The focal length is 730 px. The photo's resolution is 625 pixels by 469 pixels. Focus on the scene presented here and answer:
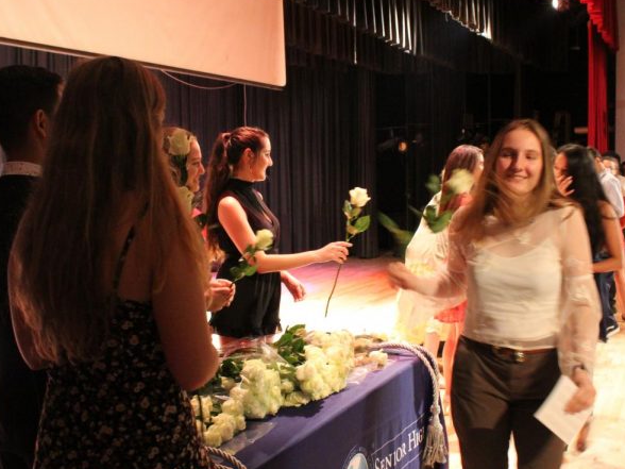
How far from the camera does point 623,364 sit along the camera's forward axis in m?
5.33

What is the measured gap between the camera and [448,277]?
2.24 m

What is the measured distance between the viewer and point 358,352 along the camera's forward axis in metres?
2.61

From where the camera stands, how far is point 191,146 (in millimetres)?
2183

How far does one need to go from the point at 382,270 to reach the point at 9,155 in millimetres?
9552

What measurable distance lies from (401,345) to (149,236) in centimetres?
171

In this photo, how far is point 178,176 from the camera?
178 centimetres

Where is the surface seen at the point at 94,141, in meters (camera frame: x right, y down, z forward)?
(-0.34, -0.14, 1.14)

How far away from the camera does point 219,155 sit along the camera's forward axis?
2953mm

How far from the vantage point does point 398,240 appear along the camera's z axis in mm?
2282

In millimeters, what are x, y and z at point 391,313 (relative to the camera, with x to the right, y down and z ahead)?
(807, 801, 7407)

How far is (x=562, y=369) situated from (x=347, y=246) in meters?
0.85

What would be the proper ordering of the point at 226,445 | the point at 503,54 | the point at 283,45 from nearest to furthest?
1. the point at 226,445
2. the point at 283,45
3. the point at 503,54

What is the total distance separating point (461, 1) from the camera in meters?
7.27

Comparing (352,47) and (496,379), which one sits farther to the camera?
(352,47)

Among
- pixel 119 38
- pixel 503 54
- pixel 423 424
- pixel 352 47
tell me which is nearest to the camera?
pixel 423 424

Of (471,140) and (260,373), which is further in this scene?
(471,140)

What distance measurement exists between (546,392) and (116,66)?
1.46m

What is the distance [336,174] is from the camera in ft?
42.1

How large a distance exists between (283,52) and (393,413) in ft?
16.5

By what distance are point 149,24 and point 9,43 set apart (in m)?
1.12

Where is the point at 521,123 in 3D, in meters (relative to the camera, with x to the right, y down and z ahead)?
(0.61, -0.32, 2.12)
